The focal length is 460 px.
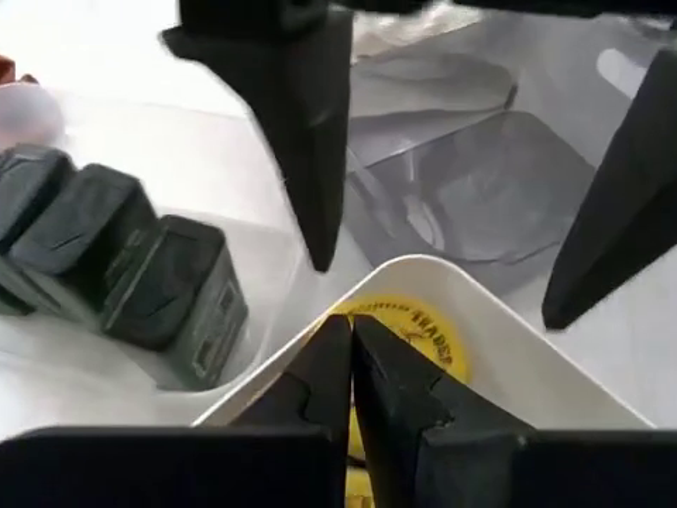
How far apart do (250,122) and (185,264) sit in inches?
7.92

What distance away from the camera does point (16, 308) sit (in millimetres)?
237

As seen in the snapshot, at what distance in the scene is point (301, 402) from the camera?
0.209ft

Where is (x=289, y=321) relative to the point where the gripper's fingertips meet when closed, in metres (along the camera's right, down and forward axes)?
(-0.032, 0.019, 0.153)

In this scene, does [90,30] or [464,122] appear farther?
[90,30]

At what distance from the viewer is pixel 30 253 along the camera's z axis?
0.590ft

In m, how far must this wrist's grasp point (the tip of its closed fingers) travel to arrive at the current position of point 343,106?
0.065

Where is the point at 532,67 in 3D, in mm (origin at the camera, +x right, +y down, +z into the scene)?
(141, -136, 340)

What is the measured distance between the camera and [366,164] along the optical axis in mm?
327

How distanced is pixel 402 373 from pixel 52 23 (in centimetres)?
50.4

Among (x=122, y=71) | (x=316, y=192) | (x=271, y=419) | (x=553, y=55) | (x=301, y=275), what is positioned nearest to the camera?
(x=271, y=419)

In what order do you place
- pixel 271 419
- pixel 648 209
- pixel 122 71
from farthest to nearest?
pixel 122 71 → pixel 648 209 → pixel 271 419

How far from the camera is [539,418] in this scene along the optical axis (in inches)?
7.58

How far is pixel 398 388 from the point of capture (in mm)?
70

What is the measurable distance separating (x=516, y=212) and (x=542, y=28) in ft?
0.453

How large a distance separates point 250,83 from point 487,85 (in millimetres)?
293

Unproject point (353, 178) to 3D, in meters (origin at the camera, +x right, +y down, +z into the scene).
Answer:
(0.010, -0.052, 0.320)

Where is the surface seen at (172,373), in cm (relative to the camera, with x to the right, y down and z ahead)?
(-6.9, 5.0, 18.6)

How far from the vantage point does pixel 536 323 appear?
0.266 meters

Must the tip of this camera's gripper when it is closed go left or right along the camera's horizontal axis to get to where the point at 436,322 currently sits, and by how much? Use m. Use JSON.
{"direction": "right", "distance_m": 0.026}

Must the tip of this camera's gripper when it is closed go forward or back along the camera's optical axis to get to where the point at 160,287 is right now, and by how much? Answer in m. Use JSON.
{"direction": "forward", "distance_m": 0.065}

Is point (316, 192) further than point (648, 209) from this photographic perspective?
Yes

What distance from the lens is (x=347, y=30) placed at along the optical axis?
0.414 feet

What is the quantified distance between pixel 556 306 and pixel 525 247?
17.9 centimetres

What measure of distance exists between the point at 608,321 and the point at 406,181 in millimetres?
149

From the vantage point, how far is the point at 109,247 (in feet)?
0.642

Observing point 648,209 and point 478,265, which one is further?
point 478,265
